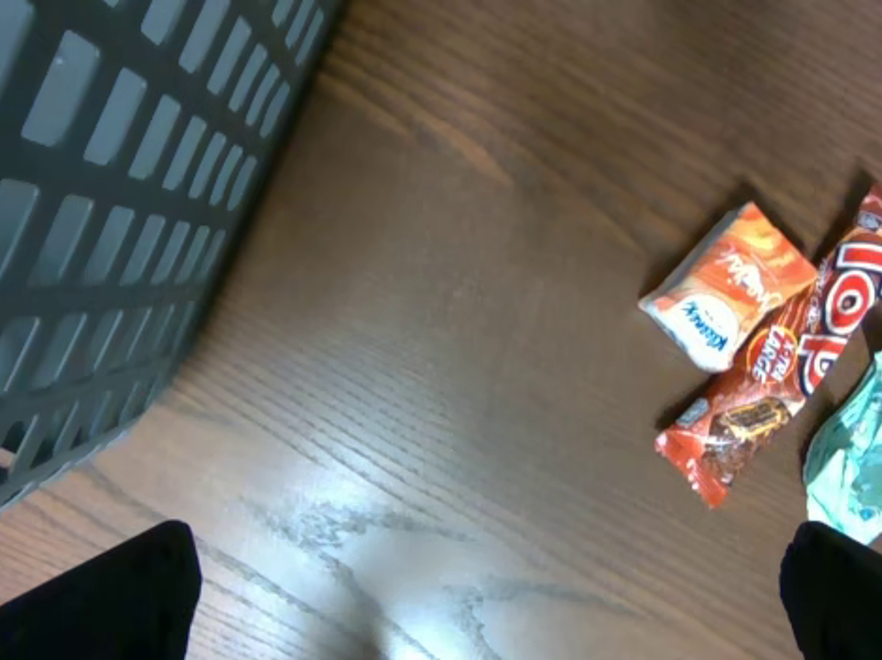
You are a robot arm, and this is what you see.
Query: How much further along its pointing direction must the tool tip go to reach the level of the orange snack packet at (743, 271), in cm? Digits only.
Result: 20.9
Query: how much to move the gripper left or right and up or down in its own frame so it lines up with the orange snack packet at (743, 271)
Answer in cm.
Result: right 12.5, down 2.8
